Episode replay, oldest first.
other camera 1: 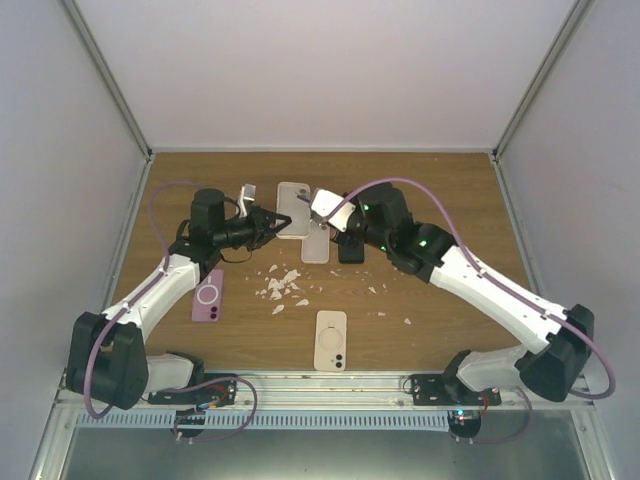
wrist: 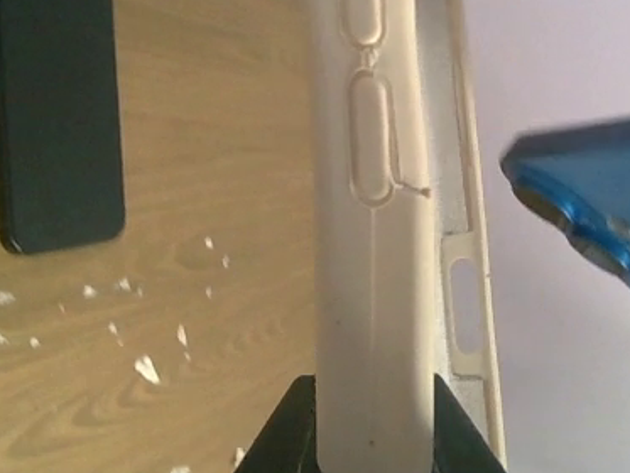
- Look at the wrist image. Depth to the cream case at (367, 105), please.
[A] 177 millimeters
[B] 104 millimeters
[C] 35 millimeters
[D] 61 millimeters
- D
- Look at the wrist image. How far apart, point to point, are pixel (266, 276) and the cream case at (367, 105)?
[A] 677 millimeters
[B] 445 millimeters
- B
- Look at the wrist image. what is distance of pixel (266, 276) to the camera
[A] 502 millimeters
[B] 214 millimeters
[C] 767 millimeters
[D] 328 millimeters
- A
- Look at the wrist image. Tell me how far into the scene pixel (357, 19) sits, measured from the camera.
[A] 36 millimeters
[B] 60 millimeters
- B
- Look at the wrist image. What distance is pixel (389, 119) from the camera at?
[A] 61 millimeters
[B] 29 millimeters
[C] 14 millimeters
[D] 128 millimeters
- A
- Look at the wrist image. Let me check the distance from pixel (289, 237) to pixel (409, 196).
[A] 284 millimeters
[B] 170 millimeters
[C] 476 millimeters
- C
